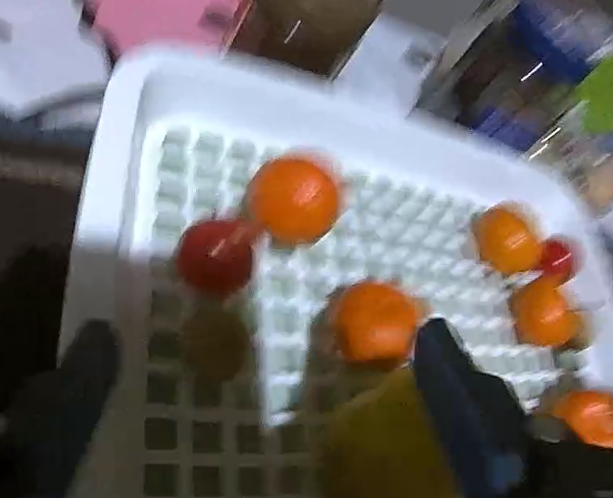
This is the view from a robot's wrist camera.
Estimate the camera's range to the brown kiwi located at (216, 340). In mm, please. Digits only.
177
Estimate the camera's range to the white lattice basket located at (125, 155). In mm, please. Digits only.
167
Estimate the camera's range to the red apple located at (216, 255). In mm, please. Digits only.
166
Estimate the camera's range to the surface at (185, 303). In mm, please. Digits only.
178
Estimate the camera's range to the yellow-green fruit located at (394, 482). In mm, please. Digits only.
119
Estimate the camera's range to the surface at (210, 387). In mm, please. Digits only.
168
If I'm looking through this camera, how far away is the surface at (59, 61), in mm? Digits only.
216
